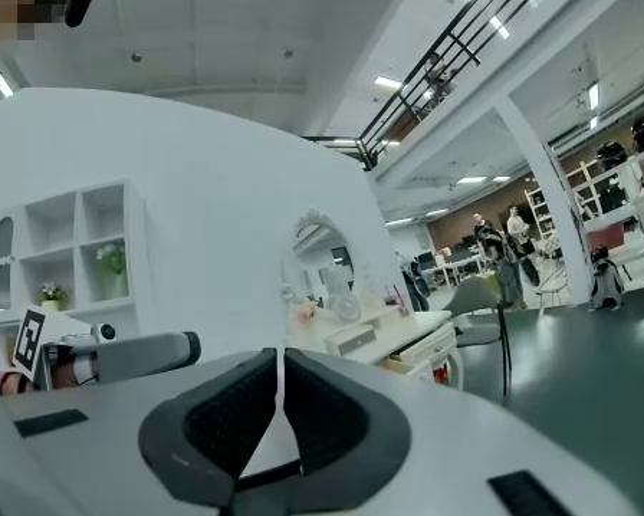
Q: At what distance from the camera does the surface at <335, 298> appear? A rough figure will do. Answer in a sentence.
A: It's about 1.3 m away.
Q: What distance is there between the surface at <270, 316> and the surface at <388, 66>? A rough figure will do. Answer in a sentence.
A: They're about 5.4 m apart.
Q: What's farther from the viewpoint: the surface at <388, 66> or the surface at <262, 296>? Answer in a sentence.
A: The surface at <388, 66> is the farther one.
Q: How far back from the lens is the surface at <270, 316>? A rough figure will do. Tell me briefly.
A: 1.2 m.
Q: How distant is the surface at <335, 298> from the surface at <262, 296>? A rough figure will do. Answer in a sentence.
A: That's roughly 0.4 m.
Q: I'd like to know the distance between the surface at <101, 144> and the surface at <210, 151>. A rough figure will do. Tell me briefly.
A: Best guess: 0.8 m.
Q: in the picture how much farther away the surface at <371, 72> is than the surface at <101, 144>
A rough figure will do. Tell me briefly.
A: Estimated 3.1 m.
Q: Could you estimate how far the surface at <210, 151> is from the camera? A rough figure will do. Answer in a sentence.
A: I'd say 1.3 m.
